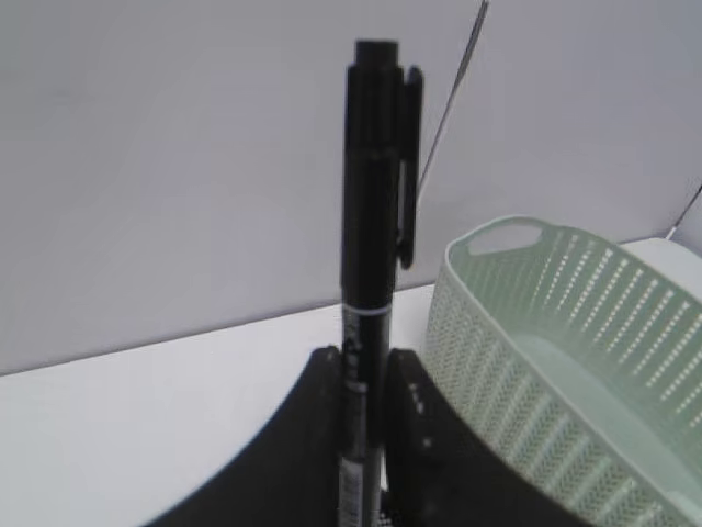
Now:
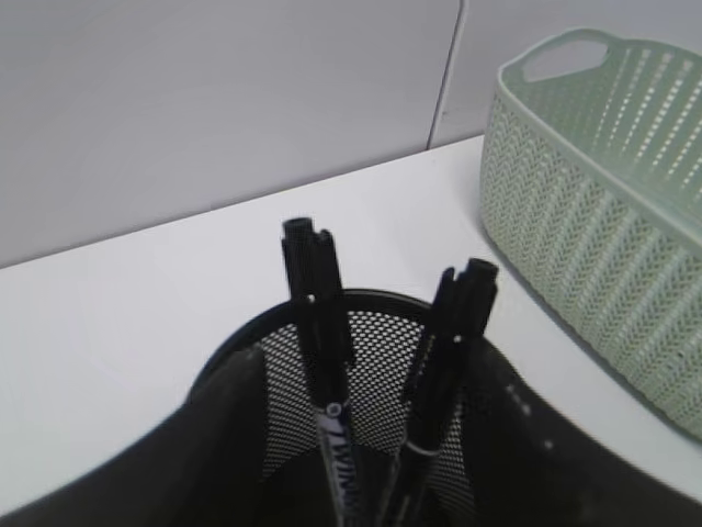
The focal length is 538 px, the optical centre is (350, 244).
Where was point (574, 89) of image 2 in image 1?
[513, 261]
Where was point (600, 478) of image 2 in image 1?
on the gripper
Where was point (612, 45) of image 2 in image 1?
[546, 228]
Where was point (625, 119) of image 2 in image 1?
[557, 289]
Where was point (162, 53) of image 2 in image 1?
[160, 210]
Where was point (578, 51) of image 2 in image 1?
[518, 228]
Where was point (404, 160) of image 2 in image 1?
hidden
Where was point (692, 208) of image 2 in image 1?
[614, 375]
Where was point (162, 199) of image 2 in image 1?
[136, 328]
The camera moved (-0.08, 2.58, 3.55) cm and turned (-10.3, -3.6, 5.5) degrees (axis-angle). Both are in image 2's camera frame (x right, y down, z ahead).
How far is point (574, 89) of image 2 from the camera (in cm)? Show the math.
Same point in image 1: (513, 261)
Lens distortion: small
Without the rotation = (513, 261) rotated by (10.3, 3.6, -5.5) degrees = (549, 145)
Parallax in y = 145 - 89 = 56 px
Pixels from centre = 145 - 244 = -99 px
Depth = (focal length * move down - pixels from centre * move ahead) / parallax = (538 * 2.58 - (-99) * 3.55) / 56 = (1388.04 - (-351.45)) / 56 = 1739.49 / 56 = 31.1 cm
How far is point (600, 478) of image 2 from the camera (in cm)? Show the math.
Same point in image 1: it moves with the camera, so can't triangulate
Depth by eye: about 7.2 cm
